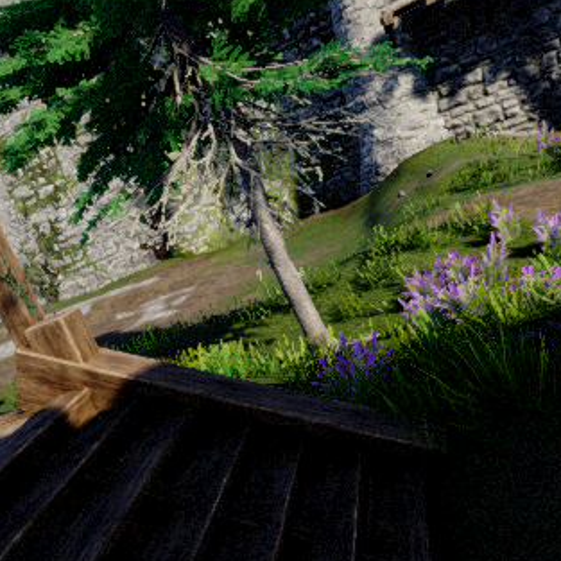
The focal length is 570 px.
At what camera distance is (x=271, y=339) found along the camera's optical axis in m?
10.1

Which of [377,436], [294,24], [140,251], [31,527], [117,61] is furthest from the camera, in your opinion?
[140,251]

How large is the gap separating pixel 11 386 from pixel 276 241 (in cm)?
1148

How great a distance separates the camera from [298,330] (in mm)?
10112

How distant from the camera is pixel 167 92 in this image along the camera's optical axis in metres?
7.90

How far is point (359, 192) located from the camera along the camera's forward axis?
26905 millimetres

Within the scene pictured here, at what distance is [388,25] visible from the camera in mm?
20538

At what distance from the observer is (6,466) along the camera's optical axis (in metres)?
3.06

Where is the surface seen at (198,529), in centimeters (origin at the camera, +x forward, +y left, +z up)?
(290, 45, -132)

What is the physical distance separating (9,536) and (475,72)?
23.2m

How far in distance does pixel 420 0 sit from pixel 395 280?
1440 centimetres

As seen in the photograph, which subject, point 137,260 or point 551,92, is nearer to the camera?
point 551,92

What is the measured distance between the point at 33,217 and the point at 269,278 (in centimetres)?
1706

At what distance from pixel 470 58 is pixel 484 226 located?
535 inches

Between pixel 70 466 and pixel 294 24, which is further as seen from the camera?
pixel 294 24

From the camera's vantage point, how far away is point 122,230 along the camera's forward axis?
2903 cm

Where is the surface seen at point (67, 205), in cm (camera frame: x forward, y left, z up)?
(2913, 1132, 391)

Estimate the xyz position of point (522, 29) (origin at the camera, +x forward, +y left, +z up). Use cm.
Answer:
(2211, -809, 856)

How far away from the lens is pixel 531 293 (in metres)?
6.08

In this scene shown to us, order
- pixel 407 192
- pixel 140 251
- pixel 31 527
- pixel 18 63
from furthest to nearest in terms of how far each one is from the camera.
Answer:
pixel 140 251, pixel 407 192, pixel 18 63, pixel 31 527

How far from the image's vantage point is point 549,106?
72.5 ft

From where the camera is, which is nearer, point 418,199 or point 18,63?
point 18,63

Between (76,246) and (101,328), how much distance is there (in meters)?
11.4
